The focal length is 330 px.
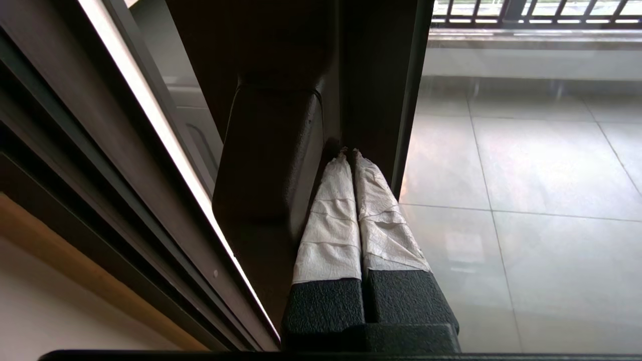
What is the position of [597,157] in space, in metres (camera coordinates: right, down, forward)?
(1.250, -0.120, 1.460)

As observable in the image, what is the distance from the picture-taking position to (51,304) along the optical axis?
0.802 feet

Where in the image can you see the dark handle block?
[271, 155]

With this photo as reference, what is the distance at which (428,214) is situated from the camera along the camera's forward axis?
4.374ft

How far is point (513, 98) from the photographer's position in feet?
5.630

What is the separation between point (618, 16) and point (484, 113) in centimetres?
83.3

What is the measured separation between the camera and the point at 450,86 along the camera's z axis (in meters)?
1.793

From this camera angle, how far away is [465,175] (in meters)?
1.450

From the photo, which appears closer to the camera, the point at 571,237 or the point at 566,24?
the point at 571,237

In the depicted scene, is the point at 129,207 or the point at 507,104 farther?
the point at 507,104

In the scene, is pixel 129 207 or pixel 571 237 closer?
pixel 129 207

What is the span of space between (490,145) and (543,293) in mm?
707

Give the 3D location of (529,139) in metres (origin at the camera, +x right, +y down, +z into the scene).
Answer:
(0.995, -0.213, 1.544)

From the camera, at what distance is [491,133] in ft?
5.193

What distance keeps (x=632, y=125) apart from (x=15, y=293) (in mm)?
2202

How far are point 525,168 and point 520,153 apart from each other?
9.0 centimetres

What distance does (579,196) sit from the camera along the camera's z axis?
134.6cm

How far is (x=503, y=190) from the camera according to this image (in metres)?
1.389
